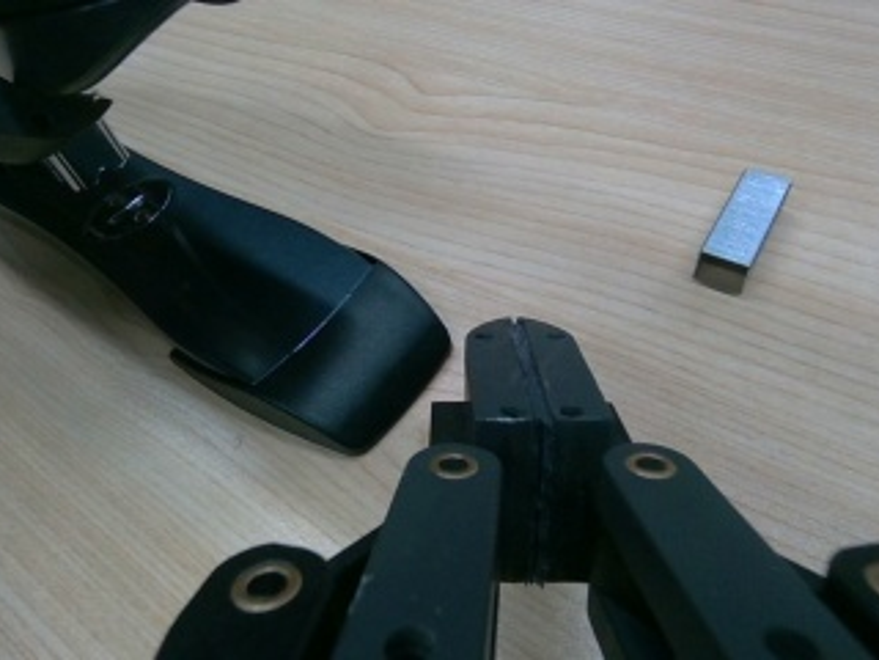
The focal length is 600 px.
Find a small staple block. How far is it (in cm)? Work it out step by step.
Pixel: (732, 246)
Endpoints: (719, 218), (766, 241)
Apparent size = sqrt((766 - 719)**2 + (241 - 218)**2) = 52 px
Physical size ~ 1.3 cm
Distance = focal length * physical size / apparent size = 600 * 1.3 / 52 = 15.0 cm
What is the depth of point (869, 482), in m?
0.119
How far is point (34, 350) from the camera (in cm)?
17.0
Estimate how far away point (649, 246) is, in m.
0.164
